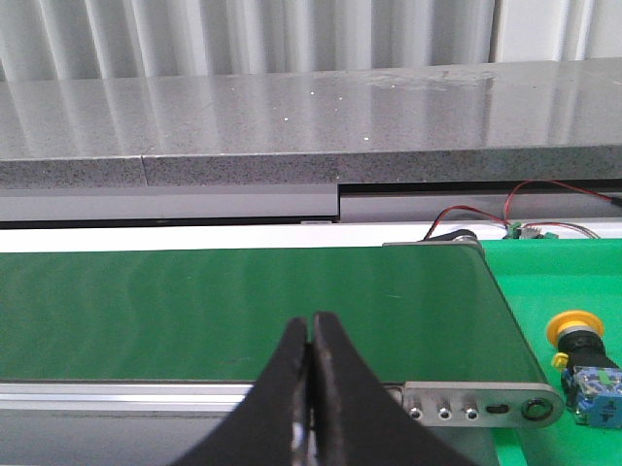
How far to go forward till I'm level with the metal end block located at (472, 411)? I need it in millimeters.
101 millimeters
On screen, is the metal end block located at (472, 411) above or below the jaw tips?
below
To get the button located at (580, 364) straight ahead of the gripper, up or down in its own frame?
down
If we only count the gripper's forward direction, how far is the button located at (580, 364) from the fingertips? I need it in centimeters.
16.7 centimeters
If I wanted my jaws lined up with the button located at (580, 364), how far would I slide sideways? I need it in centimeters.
17.5 centimeters to the right
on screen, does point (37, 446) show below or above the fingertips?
below
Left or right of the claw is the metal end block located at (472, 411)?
right
